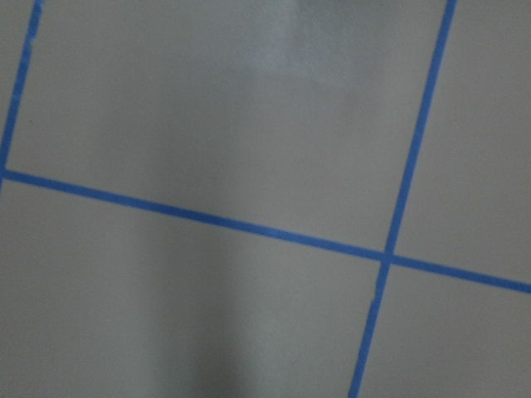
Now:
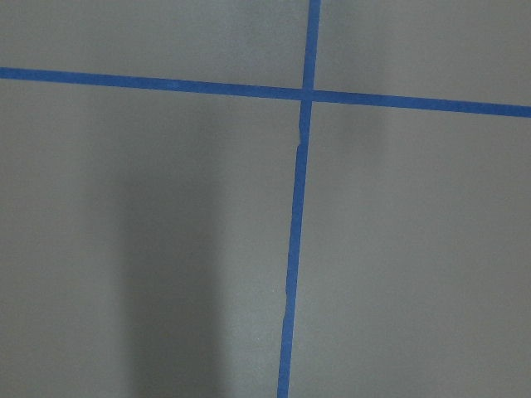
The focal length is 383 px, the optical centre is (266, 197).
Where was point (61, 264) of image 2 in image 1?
[148, 372]
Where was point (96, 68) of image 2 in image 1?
[207, 208]
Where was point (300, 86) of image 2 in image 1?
[382, 249]
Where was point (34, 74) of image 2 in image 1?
[152, 205]
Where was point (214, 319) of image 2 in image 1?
out of view
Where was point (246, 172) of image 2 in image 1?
[323, 315]
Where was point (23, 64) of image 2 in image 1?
[143, 195]
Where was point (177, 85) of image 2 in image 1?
[276, 233]
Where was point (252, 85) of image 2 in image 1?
[340, 242]
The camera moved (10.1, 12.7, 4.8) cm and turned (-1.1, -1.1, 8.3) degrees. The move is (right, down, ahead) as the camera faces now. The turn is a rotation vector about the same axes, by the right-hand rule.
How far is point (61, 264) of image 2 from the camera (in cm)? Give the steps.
Same point in image 1: (148, 372)
Lens distortion: small
With the camera's turn undone = (148, 372) rotated by (1.1, 1.1, -8.3) degrees = (183, 377)
Parallax in x = 183 - 61 = 122 px
Pixels from centre = 183 - 266 = -83 px
Depth = (focal length · move right - pixels from centre · move ahead) / parallax = (383 · 10.1 - (-83) · 4.8) / 122 = (3868.3 - (-398.4)) / 122 = 4266.7 / 122 = 35.0 cm
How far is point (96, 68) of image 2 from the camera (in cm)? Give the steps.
Same point in image 1: (207, 208)
Lens distortion: small
With the camera's turn undone = (207, 208) rotated by (1.1, 1.1, -8.3) degrees = (216, 208)
Parallax in y = 208 - 68 = 140 px
Pixels from centre = 208 - 197 = 11 px
Depth = (focal length · move down - pixels from centre · move ahead) / parallax = (383 · 12.7 - 11 · 4.8) / 140 = (4864.1 - 52.8) / 140 = 4811.3 / 140 = 34.4 cm
